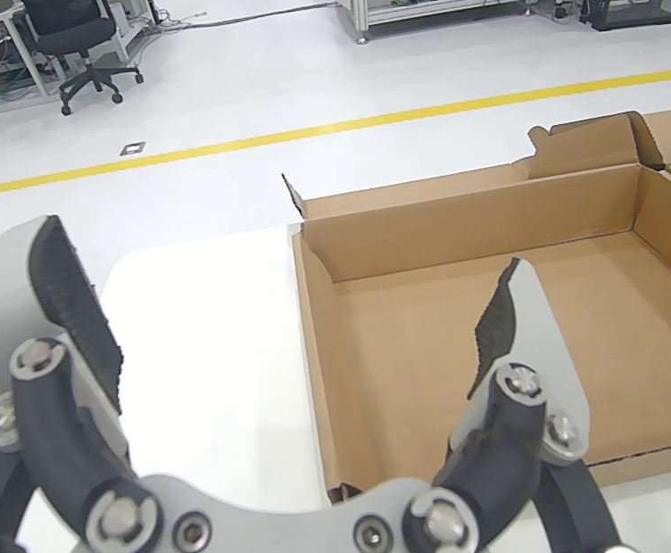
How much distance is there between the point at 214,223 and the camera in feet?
5.399

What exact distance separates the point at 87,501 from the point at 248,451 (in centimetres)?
27.0

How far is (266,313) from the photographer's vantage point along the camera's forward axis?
0.408 meters

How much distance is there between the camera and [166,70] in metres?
2.943

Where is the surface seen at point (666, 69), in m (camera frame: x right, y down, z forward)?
(1.690, -1.052, 2.195)

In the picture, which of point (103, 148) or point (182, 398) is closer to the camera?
point (182, 398)

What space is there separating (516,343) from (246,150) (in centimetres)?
205.2

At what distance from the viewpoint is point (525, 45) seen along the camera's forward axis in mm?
2529

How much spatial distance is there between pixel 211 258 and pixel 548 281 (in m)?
0.328

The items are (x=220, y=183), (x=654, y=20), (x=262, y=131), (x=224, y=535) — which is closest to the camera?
(x=224, y=535)

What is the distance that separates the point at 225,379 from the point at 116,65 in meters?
3.512

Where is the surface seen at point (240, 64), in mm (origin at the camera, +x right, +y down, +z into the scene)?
(-661, -1495, 2829)

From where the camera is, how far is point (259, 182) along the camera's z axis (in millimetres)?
1812

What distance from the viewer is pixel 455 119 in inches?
79.06

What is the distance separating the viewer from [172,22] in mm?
3709

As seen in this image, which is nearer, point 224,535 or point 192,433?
point 224,535

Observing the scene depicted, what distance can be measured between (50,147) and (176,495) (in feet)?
9.493

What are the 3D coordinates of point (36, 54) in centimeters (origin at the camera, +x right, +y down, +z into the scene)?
(-233.1, -172.6, 287.4)

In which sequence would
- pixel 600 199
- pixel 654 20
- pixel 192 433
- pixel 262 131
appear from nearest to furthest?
pixel 192 433 < pixel 600 199 < pixel 262 131 < pixel 654 20

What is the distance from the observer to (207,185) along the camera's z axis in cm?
183.8

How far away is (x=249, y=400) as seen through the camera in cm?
34.4

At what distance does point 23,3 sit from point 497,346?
3720mm

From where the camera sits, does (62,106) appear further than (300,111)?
Yes
